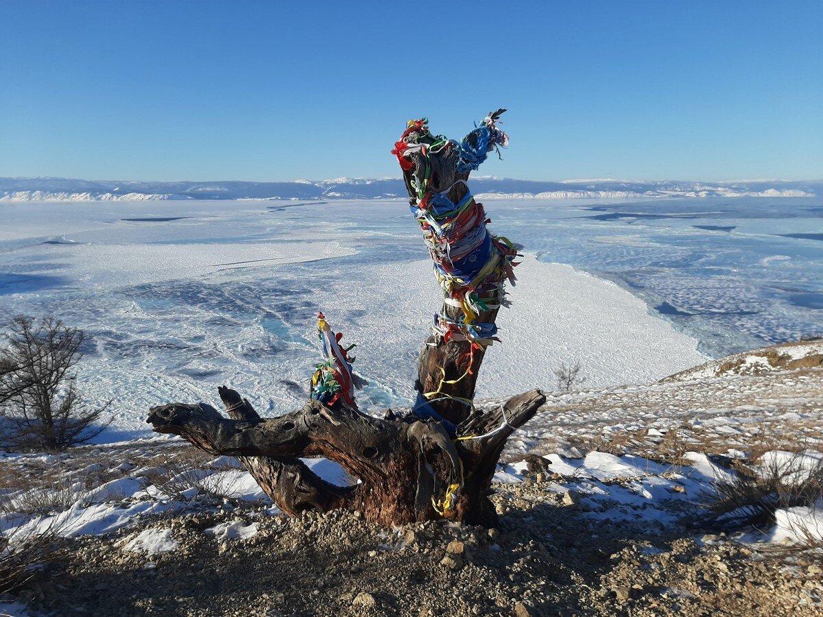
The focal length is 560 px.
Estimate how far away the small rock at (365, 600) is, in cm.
234.2
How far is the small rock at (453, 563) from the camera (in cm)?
260.7
